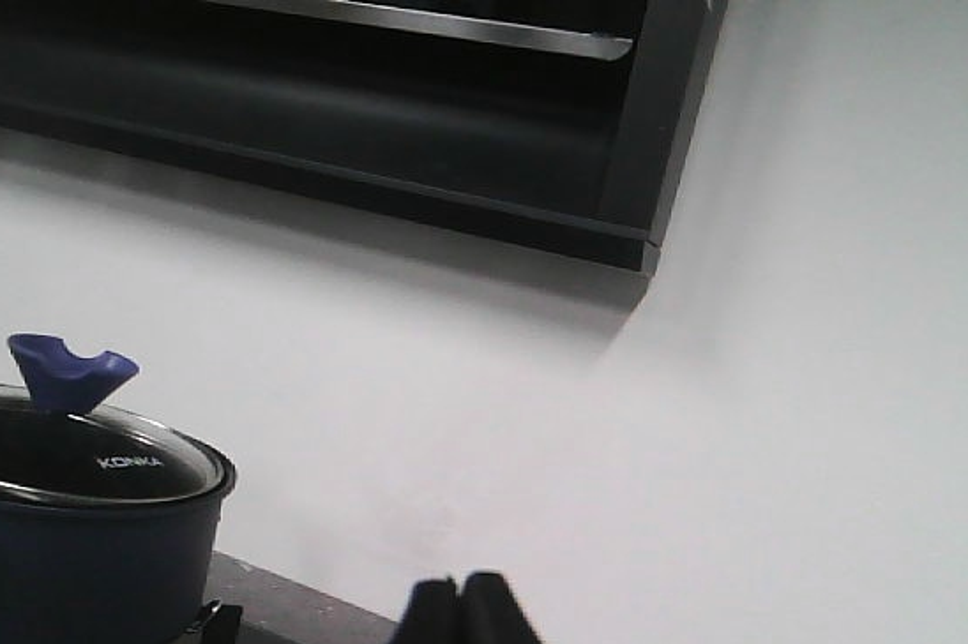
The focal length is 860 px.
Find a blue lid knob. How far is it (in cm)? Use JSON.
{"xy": [66, 383], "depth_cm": 42.7}
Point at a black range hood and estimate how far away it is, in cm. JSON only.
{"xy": [525, 122], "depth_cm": 59.4}
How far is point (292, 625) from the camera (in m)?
0.647
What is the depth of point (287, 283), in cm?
70.5
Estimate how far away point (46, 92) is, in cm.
73.3
